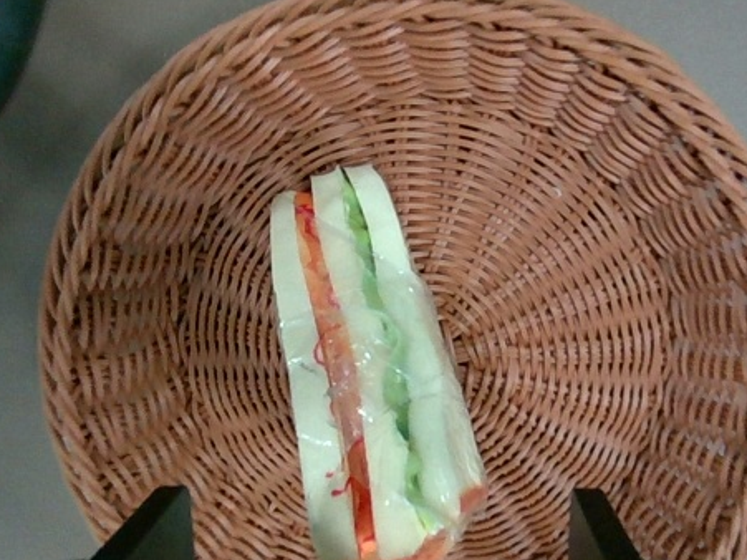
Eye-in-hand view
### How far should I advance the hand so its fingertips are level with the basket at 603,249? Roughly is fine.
That'd be 12 centimeters.

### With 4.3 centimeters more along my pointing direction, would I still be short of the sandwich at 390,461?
No

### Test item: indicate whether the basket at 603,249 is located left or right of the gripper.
Hmm, right.

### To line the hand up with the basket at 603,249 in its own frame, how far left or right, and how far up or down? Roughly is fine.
Shift 8 centimeters to the right and 5 centimeters up.

